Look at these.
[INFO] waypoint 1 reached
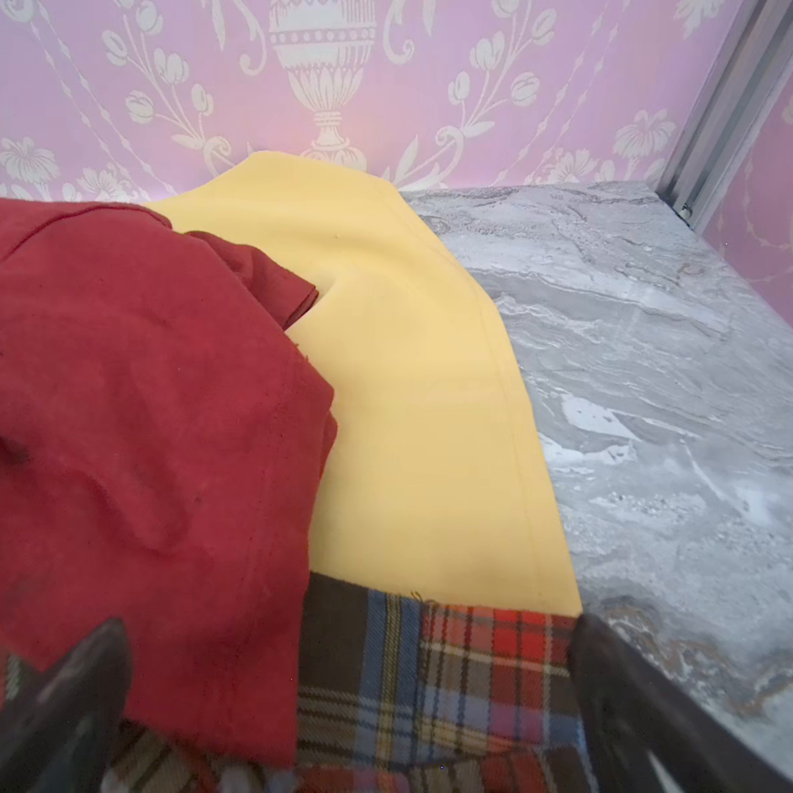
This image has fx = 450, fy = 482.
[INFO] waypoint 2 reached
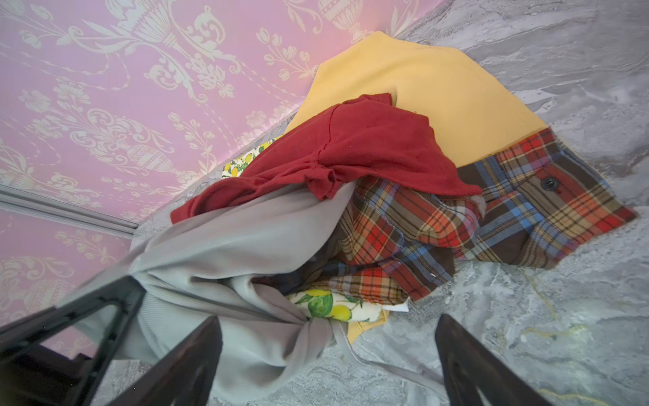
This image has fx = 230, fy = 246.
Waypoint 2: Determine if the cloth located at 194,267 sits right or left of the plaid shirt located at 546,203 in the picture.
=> left
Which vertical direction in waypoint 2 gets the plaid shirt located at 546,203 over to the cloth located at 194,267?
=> down
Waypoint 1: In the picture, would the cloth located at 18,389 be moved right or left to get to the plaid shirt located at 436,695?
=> right
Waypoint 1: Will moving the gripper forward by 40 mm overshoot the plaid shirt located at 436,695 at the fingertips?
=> yes
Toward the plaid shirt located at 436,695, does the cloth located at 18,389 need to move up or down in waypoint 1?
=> down
